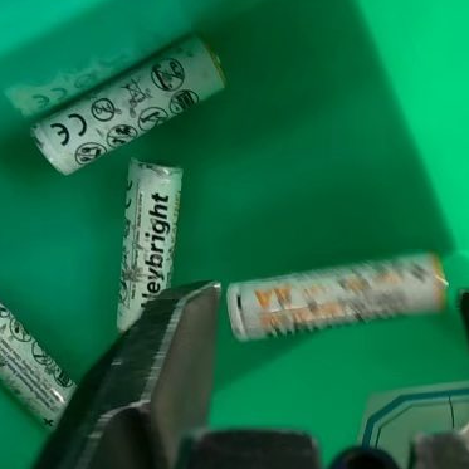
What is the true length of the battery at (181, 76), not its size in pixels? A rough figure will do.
Around 6 centimetres.
